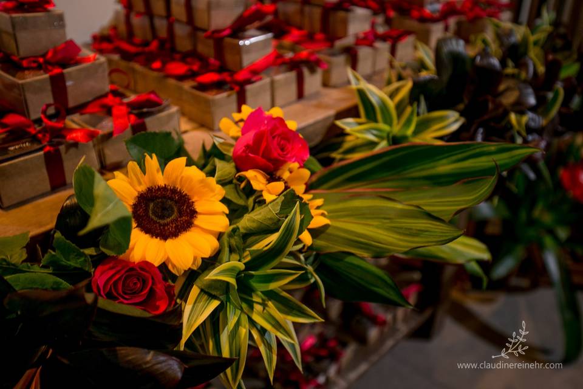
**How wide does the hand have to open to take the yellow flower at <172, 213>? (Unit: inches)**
4.2

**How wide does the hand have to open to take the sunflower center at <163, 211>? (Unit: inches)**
2.2

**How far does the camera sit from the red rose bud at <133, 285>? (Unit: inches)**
25.7

